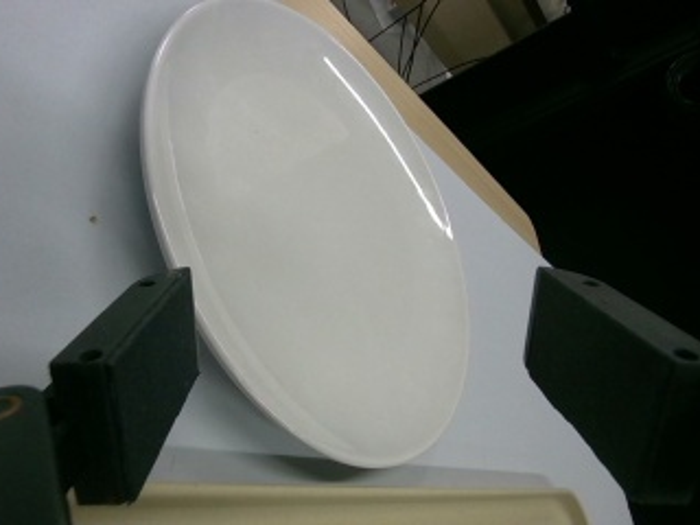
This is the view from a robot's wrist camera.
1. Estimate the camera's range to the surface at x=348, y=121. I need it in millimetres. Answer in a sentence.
From where the picture was taken, the surface at x=348, y=121 is about 262 millimetres away.
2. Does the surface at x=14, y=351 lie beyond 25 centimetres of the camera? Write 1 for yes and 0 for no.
0
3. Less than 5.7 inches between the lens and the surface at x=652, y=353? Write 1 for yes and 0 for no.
1
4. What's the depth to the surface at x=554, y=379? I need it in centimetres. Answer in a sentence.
From the viewpoint of this photo, the surface at x=554, y=379 is 9.6 centimetres away.
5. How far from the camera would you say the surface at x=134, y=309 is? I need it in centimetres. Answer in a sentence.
Looking through the camera, the surface at x=134, y=309 is about 7.5 centimetres away.
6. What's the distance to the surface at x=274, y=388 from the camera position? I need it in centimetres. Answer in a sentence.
From where the picture was taken, the surface at x=274, y=388 is about 15.4 centimetres away.
